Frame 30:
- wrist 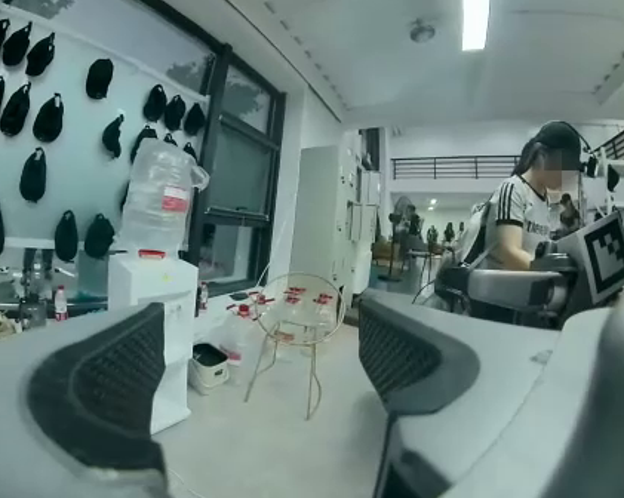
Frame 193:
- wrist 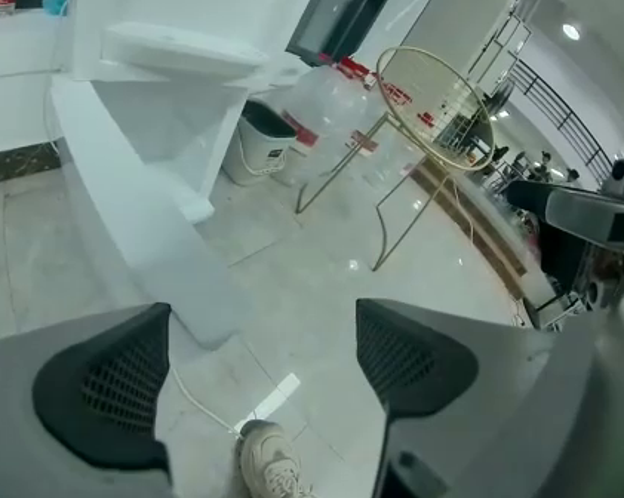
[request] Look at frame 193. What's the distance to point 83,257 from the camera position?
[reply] 34 cm
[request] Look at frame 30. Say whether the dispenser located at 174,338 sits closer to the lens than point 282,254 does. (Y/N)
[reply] Y
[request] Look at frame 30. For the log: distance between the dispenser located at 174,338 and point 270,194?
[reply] 173 cm
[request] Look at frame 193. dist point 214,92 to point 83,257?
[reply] 46 cm
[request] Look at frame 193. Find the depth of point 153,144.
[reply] 43 cm
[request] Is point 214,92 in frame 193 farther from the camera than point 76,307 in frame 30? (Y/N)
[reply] N
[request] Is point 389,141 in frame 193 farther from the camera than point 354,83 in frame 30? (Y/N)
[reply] N
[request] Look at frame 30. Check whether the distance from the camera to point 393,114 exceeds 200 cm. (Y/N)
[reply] Y
